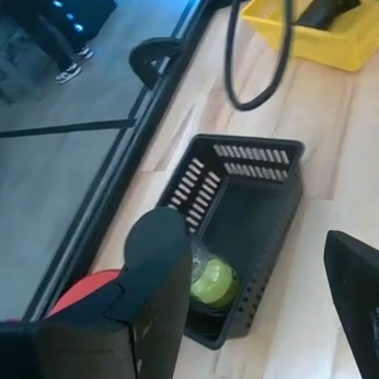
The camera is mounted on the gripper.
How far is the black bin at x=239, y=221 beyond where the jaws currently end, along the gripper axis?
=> Approximately 0.190 m.
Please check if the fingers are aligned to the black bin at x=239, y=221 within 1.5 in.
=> No.
